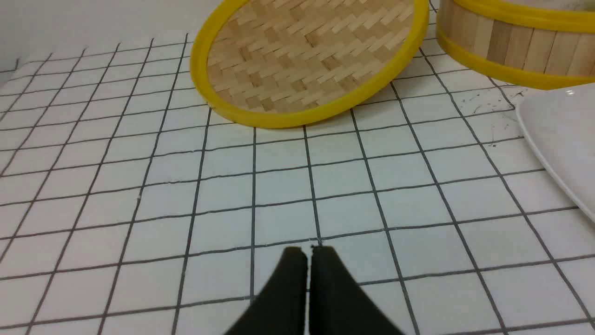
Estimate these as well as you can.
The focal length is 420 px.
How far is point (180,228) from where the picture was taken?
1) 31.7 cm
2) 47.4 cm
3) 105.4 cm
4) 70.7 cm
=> 1
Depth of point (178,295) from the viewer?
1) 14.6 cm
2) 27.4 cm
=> 2
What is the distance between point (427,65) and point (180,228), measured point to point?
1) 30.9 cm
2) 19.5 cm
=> 1
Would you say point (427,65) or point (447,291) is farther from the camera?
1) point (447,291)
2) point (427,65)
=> 2
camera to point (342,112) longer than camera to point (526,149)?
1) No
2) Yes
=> 2
